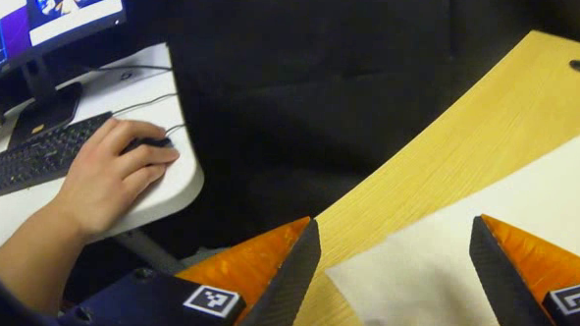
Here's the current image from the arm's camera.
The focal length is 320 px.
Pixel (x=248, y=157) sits 89.0 centimeters from the camera.
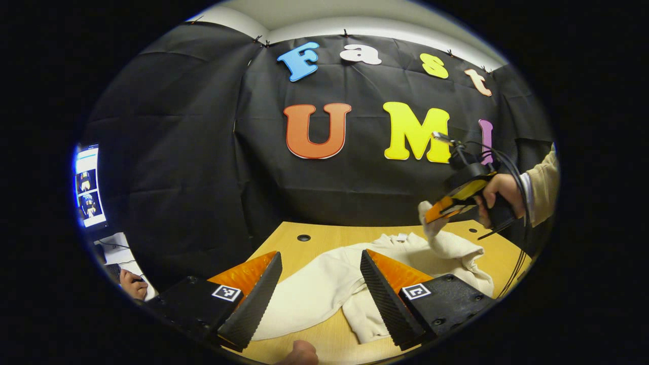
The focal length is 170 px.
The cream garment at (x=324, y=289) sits 31.0 centimeters from the camera.
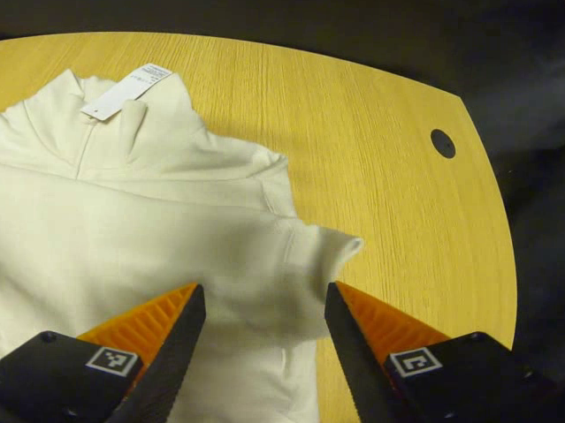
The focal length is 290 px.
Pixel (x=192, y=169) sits 25.2 centimeters from the camera.
